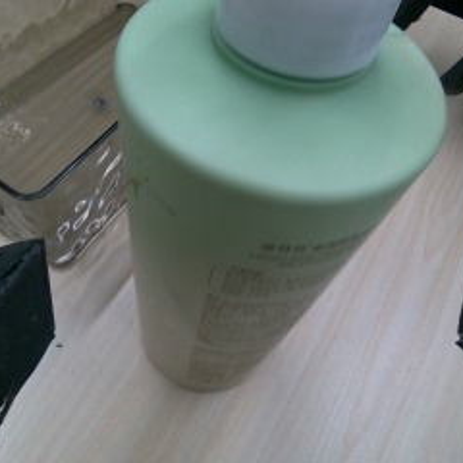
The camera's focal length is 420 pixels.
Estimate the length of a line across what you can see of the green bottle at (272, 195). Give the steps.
Real span ≈ 7.0 cm
Edge pixels: (128, 195), (400, 195)
Span in pixels = 400 - 128 = 272 px
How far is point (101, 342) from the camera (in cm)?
23.8
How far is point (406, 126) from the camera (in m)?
0.096
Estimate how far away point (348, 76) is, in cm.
9.2
